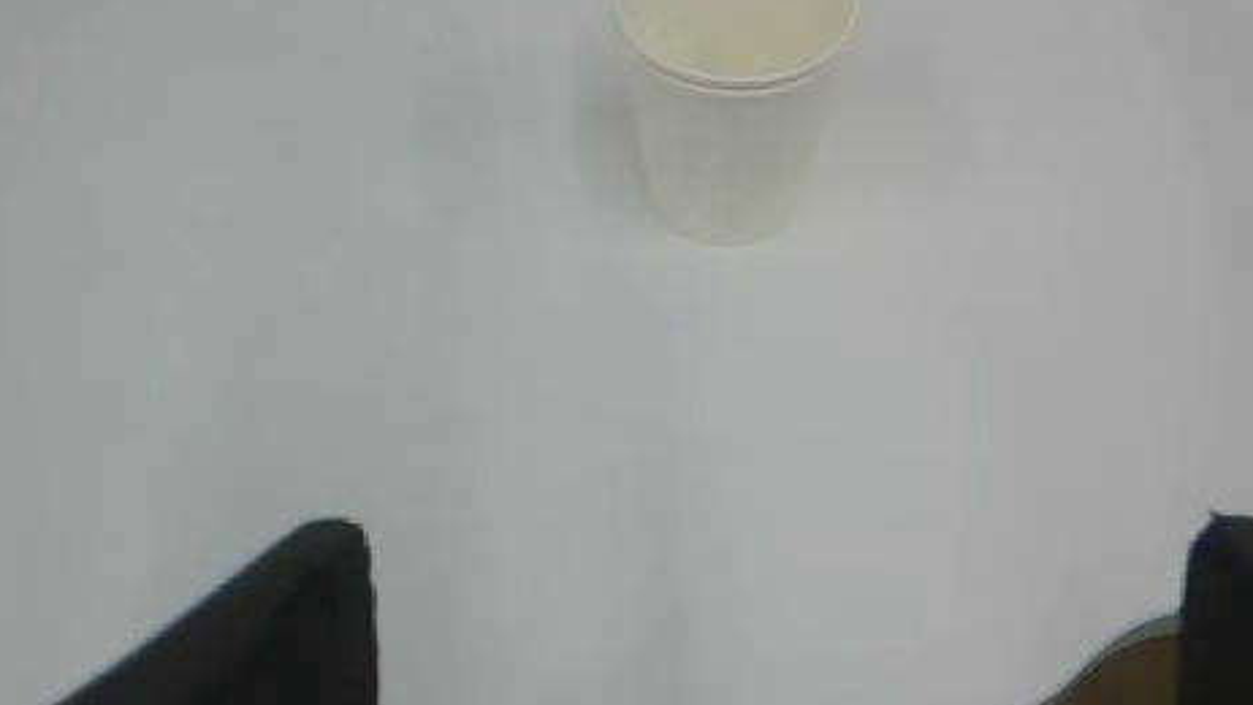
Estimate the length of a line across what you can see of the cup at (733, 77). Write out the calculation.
Actual size ≈ 5.8 cm
Endpoints: (632, 48), (822, 103)
Size in pixels = sqrt((822 - 632)^2 + (103 - 48)^2) = 198 px
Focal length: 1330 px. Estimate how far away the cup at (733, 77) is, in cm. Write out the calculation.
Depth = focal length * actual size / size in pixels = 1330 * 5.8 / 198 = 39.0 cm
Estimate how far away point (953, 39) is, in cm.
50.5
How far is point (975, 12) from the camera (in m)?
0.515
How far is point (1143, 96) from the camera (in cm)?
49.1
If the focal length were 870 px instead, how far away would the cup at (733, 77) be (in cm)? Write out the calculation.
Depth = focal length * actual size / size in pixels = 870 * 5.8 / 198 = 25.5 cm
